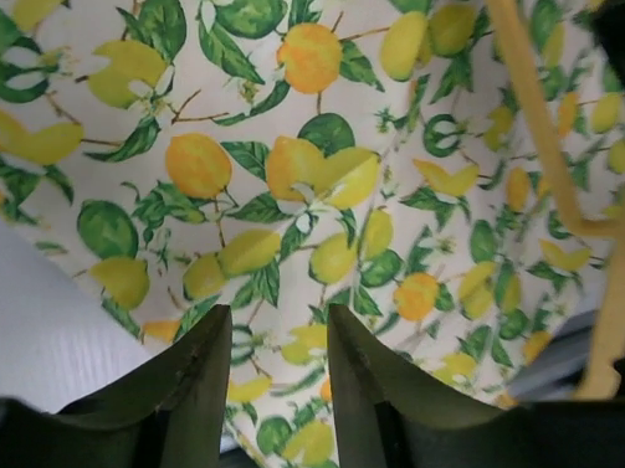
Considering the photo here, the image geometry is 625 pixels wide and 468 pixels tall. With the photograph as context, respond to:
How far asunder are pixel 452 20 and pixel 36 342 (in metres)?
0.199

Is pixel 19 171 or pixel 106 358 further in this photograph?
pixel 106 358

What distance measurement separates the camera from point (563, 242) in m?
0.269

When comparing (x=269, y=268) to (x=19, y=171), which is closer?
(x=19, y=171)

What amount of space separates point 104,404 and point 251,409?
131mm

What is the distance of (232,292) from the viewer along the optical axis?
178 mm

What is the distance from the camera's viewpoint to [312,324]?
0.199 m

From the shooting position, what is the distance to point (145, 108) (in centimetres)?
15.3

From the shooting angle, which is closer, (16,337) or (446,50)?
(16,337)

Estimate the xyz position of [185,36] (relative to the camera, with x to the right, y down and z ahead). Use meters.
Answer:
(-0.040, -0.062, 0.154)

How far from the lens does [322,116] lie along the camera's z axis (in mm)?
180

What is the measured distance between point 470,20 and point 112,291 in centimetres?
17.6

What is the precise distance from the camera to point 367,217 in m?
0.200

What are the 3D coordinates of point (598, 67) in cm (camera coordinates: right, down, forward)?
(14.3, -8.3, 25.5)

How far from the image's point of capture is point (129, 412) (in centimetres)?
6.8

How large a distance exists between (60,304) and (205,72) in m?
0.092

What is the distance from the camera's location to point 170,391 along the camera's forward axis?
0.263 feet

